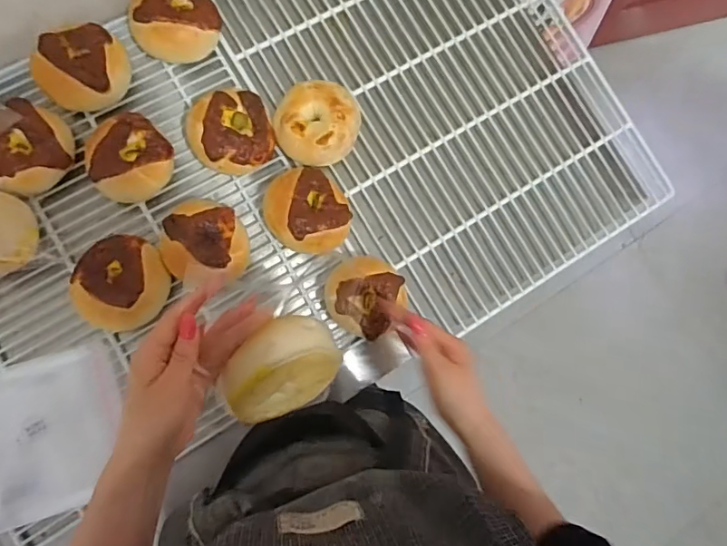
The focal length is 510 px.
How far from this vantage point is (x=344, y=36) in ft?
2.369

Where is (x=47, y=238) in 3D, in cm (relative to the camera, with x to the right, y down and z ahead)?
(-38.2, -4.2, 61.6)

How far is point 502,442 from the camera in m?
0.462

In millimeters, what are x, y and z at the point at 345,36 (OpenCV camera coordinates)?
(-25, -335, 722)

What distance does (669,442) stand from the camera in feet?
4.747

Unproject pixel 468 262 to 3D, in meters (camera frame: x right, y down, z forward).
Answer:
(0.145, -0.014, 0.706)

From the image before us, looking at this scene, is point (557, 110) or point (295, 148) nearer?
point (295, 148)

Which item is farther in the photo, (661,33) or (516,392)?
(661,33)

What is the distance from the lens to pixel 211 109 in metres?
0.620

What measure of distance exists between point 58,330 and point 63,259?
86mm

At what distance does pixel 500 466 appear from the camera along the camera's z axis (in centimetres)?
45.6

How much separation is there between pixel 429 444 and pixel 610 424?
3.578 ft

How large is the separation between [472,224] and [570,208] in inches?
5.98

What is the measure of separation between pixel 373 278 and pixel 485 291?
175 millimetres

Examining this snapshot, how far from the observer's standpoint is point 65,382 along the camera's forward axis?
600 mm

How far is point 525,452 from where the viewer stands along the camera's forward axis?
4.572 ft

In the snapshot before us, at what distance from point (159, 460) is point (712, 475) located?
5.240 ft

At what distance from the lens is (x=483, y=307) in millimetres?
695

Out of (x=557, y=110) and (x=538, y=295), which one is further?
(x=538, y=295)

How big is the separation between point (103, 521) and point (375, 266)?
0.410 meters

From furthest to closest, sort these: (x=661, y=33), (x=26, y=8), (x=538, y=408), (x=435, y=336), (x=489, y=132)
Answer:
(x=661, y=33) → (x=538, y=408) → (x=489, y=132) → (x=26, y=8) → (x=435, y=336)

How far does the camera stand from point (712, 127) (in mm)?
1739

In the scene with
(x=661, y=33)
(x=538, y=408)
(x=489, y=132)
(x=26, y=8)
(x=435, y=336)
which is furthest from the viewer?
(x=661, y=33)
